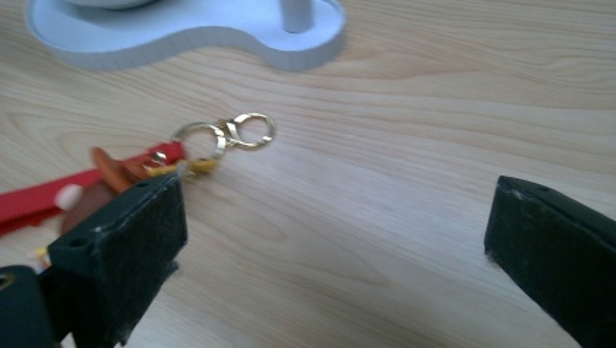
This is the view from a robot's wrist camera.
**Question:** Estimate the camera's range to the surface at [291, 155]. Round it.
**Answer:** 0.17 meters

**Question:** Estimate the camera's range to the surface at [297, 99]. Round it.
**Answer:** 0.18 meters

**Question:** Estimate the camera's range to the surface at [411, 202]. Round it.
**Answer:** 0.15 meters

